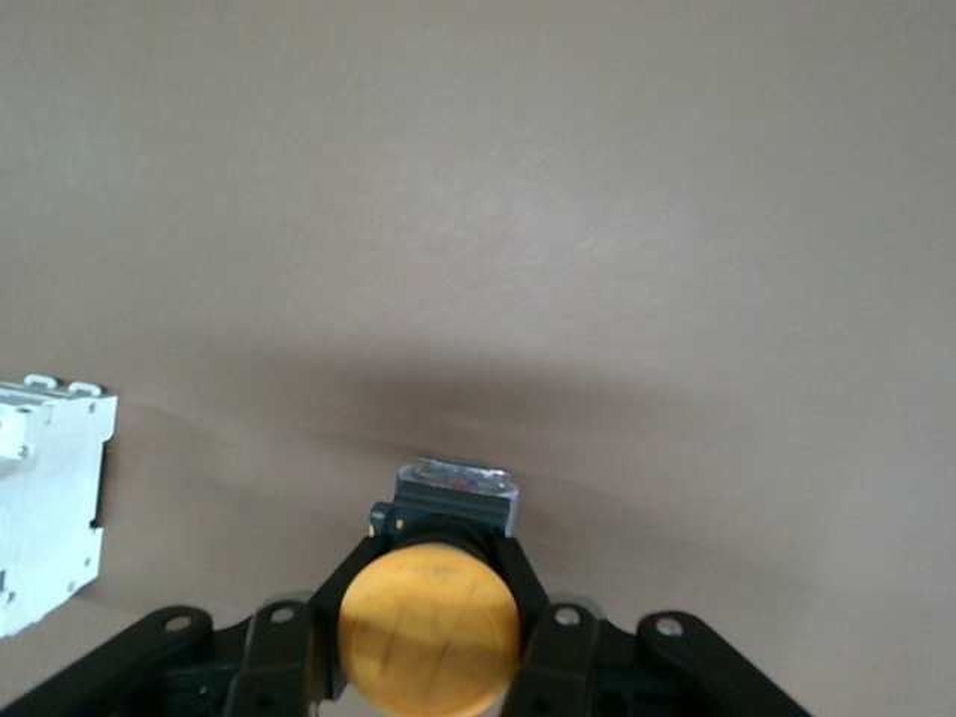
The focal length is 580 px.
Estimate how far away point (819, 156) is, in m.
0.202
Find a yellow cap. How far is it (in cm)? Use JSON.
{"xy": [429, 628], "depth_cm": 11.7}
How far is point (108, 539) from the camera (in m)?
0.223
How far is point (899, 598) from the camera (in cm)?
21.4
